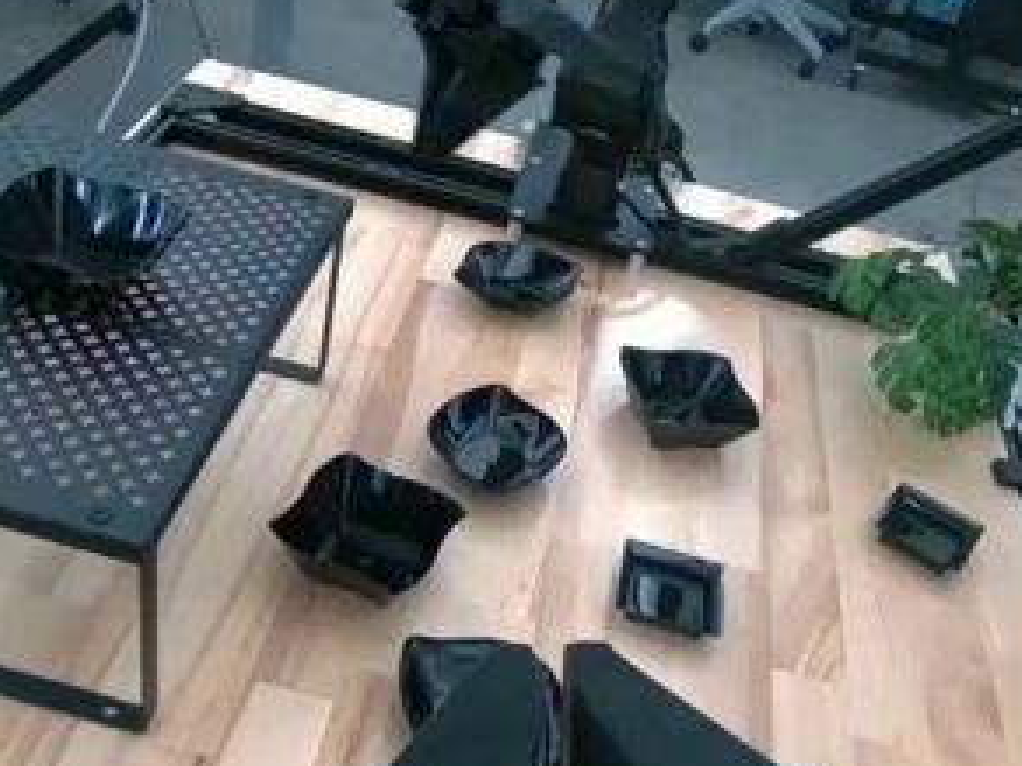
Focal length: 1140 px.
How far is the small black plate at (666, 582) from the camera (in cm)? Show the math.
Physical size: about 6.1 cm
Opposite edges: (621, 576), (722, 604)
Size in the image = sqrt((722 - 621)^2 + (604 - 576)^2) = 105 px
Distance = focal length * physical size / size in the image = 1140 * 6.1 / 105 = 66.2 cm
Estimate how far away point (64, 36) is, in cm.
294.8
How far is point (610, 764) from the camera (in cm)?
8.5
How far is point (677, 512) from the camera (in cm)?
73.2
